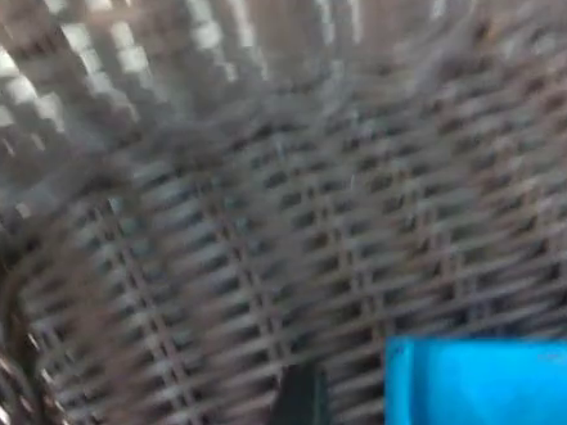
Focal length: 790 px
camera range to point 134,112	167 millimeters.
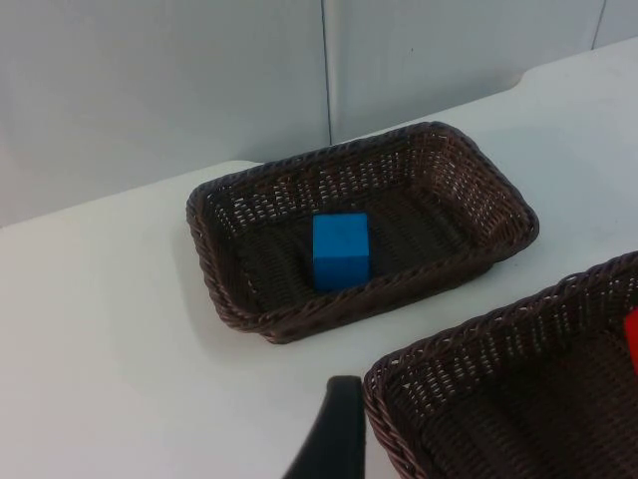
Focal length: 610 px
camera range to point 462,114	775 millimeters.
